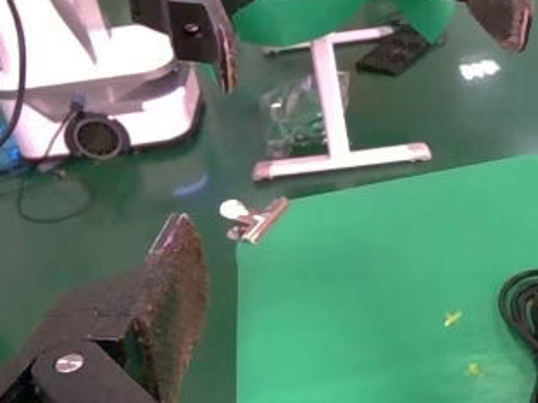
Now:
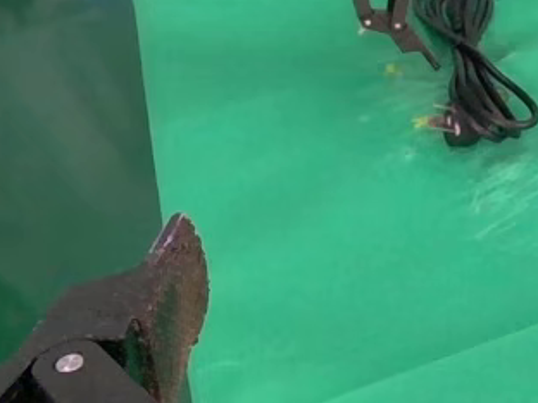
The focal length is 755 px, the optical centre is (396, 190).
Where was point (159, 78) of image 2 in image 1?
[251, 347]
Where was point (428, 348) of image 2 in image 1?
out of view
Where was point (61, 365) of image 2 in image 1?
on the gripper
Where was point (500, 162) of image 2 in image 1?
out of view
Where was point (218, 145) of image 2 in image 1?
out of view
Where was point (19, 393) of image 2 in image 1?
on the gripper
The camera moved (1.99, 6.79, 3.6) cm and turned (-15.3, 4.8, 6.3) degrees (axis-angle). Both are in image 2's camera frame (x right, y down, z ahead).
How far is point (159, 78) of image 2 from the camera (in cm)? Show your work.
In image 1: (251, 347)
Lens distortion: small
Corrected for the turn = (251, 347) rotated by (15.3, -4.8, -6.3) degrees = (195, 163)
Parallax in y = 163 - 78 = 85 px
Pixels from centre = 163 - 190 = -27 px
Depth = (focal length · move down - pixels from centre · move ahead) / parallax = (755 · 6.79 - (-27) · 3.6) / 85 = (5126.45 - (-97.2)) / 85 = 5223.65 / 85 = 61.5 cm
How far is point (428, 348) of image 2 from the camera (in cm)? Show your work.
In image 1: out of view, so can't triangulate
Estimated depth ≈ 43.0 cm
